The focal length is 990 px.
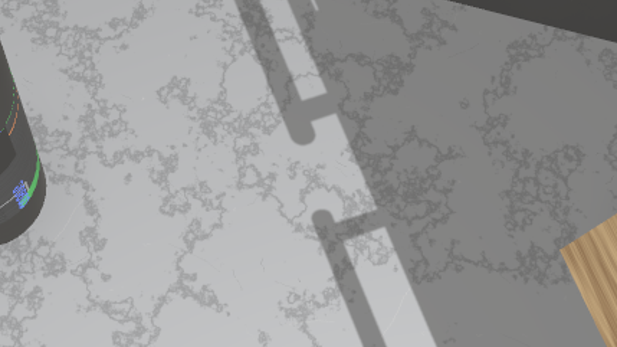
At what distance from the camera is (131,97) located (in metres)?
0.633

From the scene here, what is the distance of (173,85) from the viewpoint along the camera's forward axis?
2.099 feet

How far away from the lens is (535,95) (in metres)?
0.674

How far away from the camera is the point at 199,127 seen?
24.93 inches
